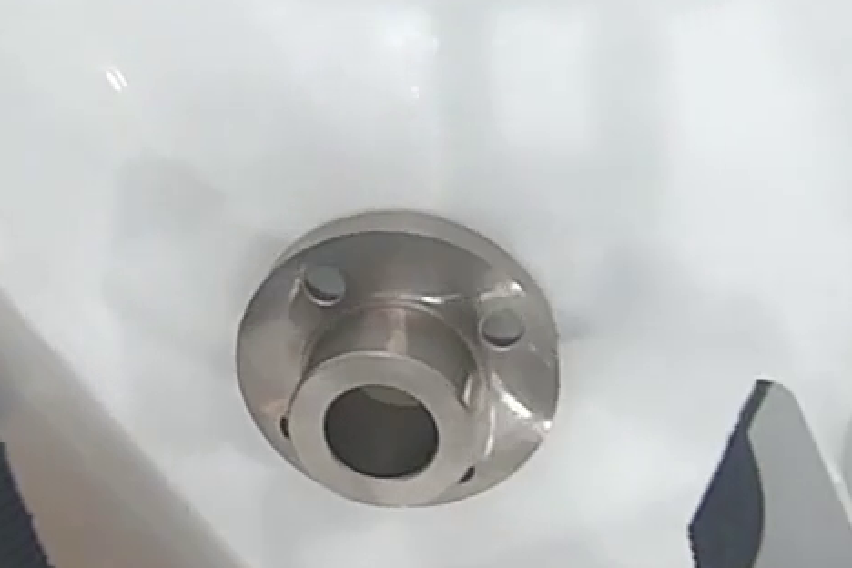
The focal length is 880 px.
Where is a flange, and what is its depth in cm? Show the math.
Position in the image: (397, 381)
Opposite edges: (235, 360), (557, 360)
Apparent span = 557 - 235 = 322 px
True span ~ 5.2 cm
Depth = focal length * true span / apparent span = 880 * 5.2 / 322 = 14.2 cm
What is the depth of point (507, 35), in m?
0.127
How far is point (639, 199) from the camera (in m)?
0.136
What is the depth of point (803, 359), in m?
0.144
